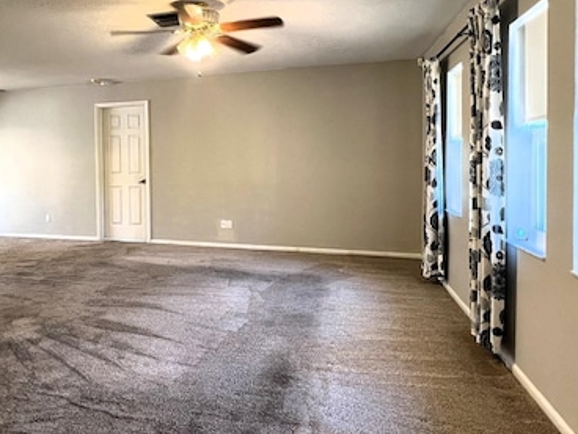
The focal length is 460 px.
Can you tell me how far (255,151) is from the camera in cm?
634

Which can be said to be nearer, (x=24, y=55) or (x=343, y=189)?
(x=24, y=55)

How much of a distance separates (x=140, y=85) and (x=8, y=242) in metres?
3.16

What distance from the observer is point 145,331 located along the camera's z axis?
3.32m

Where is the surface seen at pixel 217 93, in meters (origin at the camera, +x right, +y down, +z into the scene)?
(-1.02, -1.75, 6.31)

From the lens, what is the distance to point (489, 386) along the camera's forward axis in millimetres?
2770

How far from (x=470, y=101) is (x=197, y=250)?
3.97 meters

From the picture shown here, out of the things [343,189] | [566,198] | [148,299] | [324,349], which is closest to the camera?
[566,198]

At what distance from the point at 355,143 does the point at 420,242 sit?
146cm

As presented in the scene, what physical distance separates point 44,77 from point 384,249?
517 cm

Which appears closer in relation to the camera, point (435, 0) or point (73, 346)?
point (73, 346)

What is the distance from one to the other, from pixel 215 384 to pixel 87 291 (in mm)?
2241

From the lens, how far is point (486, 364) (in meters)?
3.04

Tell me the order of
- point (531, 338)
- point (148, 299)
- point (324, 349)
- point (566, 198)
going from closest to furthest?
point (566, 198) < point (531, 338) < point (324, 349) < point (148, 299)

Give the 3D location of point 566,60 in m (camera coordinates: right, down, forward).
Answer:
(1.21, -0.71, 2.20)

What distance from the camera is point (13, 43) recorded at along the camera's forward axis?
4.05m

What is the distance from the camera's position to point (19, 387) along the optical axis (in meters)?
2.44

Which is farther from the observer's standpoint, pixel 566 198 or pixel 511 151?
pixel 511 151

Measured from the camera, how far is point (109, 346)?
9.91ft

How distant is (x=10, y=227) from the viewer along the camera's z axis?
7159 mm

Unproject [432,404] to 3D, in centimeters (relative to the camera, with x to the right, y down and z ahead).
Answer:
(69, 92, 255)

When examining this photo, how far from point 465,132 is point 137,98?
464 centimetres

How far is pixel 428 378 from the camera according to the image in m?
2.84
